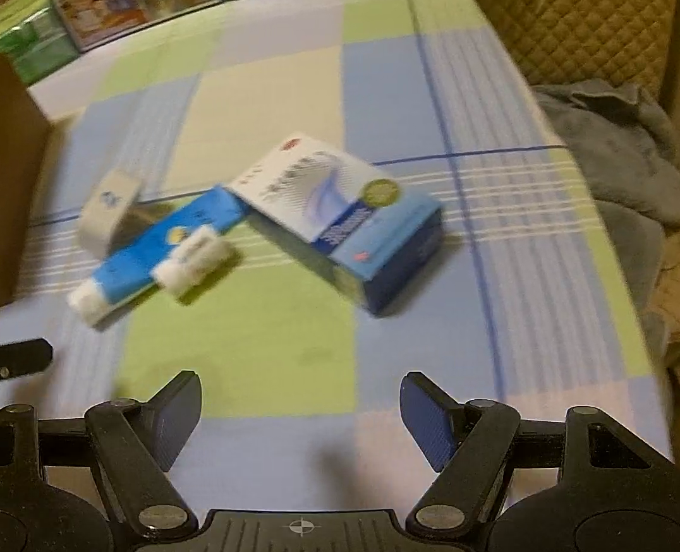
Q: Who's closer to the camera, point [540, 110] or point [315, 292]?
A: point [315, 292]
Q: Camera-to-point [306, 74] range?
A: about 0.405 metres
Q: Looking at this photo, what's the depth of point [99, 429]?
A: about 0.077 metres
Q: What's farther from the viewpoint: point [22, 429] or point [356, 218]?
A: point [356, 218]
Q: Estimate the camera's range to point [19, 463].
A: about 0.059 metres
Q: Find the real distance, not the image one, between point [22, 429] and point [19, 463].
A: about 0.012 metres
